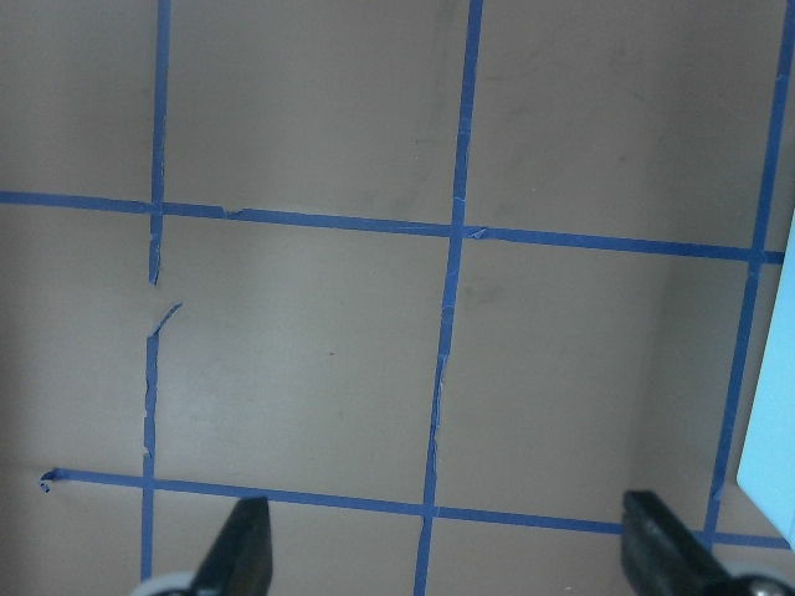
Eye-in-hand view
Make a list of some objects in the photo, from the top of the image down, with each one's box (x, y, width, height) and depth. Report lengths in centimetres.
- blue tape: [149, 0, 22, 286]; 45.4 cm
- blue tape: [414, 0, 69, 596]; 45.0 cm
- blue tape: [0, 191, 153, 23]; 47.9 cm
- blue tape: [466, 226, 286, 35]; 46.5 cm
- blue tape: [763, 251, 22, 13]; 45.6 cm

